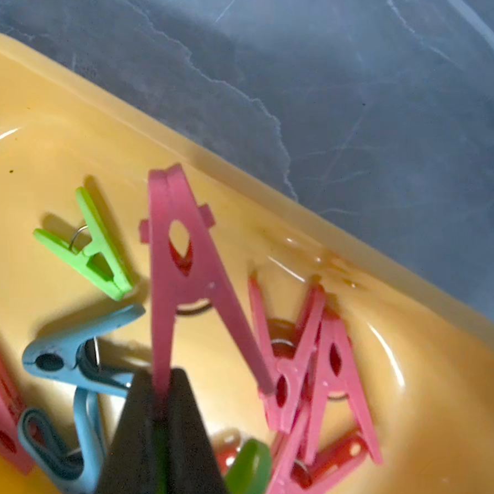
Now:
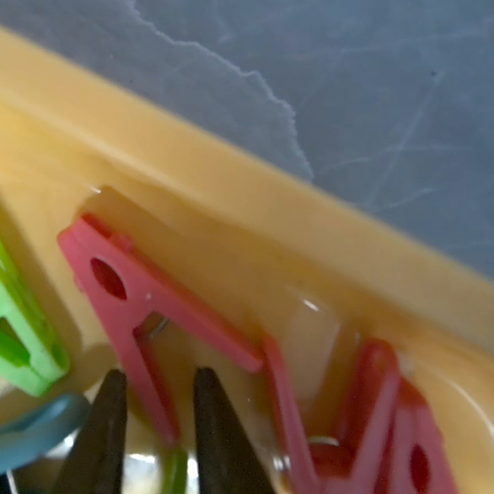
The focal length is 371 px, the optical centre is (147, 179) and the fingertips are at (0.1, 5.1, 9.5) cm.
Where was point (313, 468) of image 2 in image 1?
[272, 352]
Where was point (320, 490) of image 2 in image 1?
[276, 366]
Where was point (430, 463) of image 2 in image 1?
[341, 354]
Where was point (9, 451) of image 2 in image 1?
[101, 326]
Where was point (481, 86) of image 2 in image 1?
[393, 112]
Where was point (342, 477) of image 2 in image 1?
[289, 358]
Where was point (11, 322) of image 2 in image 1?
[105, 255]
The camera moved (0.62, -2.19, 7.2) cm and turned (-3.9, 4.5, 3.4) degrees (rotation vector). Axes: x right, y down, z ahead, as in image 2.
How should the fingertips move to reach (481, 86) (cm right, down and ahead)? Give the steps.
In image 1: (393, 112)
Lens distortion: small
Corrected for the turn = (393, 112) rotated by (3.9, -4.5, -3.4) degrees = (352, 76)
Shift in x = 352 − 481 = -129 px
Pixels from centre = 352 − 147 = 205 px
Depth = (focal length × move right − pixels from centre × move ahead) / shift = (371 × 0.62 − 205 × 7.2) / (-129) = (230.02 − 1476) / (-129) = -1245.98 / (-129) = 9.7 cm
Right of the camera = (x − centre x) × depth / focal length = (481 − 147) × 9.7 / 371 = 8.7 cm
Down from the camera = (y − centre y) × depth / focal length = (86 − 179) × 9.7 / 371 = -2.4 cm
Offset = (right, down, depth) − fingertips = (8.7, -2.4, 9.7) − (0.1, 5.1, 9.5) = (8.6, -7.5, 0.2) cm
Between the fingers? no
